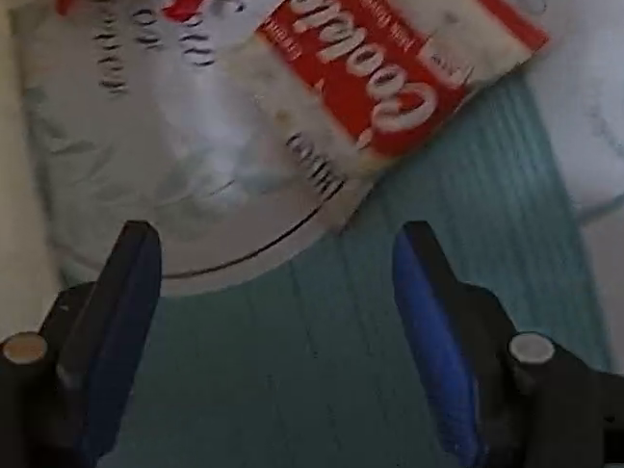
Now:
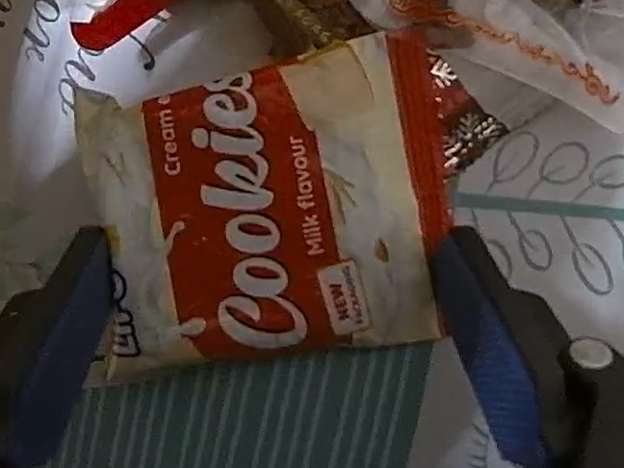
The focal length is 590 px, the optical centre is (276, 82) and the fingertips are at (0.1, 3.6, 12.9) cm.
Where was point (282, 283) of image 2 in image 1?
[400, 76]
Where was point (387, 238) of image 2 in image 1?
[449, 8]
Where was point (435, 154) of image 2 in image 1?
out of view
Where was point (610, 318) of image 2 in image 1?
out of view
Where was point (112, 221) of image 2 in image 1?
[278, 108]
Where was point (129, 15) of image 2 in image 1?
out of view
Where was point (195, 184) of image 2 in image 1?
[313, 54]
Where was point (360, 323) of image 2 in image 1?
[465, 70]
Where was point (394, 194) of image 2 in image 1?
out of view
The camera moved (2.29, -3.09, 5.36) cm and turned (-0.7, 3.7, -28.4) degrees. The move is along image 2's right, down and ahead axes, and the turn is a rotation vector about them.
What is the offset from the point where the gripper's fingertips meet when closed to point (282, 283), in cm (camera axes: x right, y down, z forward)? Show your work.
Match in image 1: (400, 76)
Lens distortion: small
With the camera's turn undone = (400, 76) rotated by (0.7, -3.7, 28.4) degrees = (352, 119)
Disparity in y = 119 − 283 = -164 px
Pixels from centre = 119 − 82 = 37 px
Depth = (focal length × move down − pixels from centre × move ahead) ÷ disparity = (590 × (-3.09) − 37 × 5.36) ÷ (-164) = (-1823.1 − 198.32) ÷ (-164) = -2021.42 ÷ (-164) = 12.3 cm
Right of the camera ≈ 0.1 cm
Down from the camera ≈ 4.4 cm
Offset = (right, down, depth) − fingertips = (0.1, 4.4, 12.3) − (0.1, 3.6, 12.9) = (0.0, 0.8, -0.6) cm
Would the fingertips close on that exact spot? yes
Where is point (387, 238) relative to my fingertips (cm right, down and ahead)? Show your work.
Match in image 1: (449, 8)
Lens distortion: small
With the camera's turn undone = (449, 8) rotated by (0.7, -3.7, 28.4) degrees = (426, 83)
Disparity in y = 83 − 238 = -155 px
Pixels from centre = 83 − 82 = 1 px
Depth = (focal length × move down − pixels from centre × move ahead) ÷ disparity = (590 × (-3.09) − 1 × 5.36) ÷ (-155) = (-1823.1 − 5.36) ÷ (-155) = -1828.46 ÷ (-155) = 11.8 cm
Right of the camera = (x − centre x) × depth ÷ focal length = (387 − 276) × 11.8 ÷ 590 = 2.2 cm
Down from the camera = (y − centre y) × depth ÷ focal length = (238 − 82) × 11.8 ÷ 590 = 3.1 cm
Offset = (right, down, depth) − fingertips = (2.2, 3.1, 11.8) − (0.1, 3.6, 12.9) = (2.1, -0.5, -1.1) cm
Would the fingertips close on that exact spot? maybe
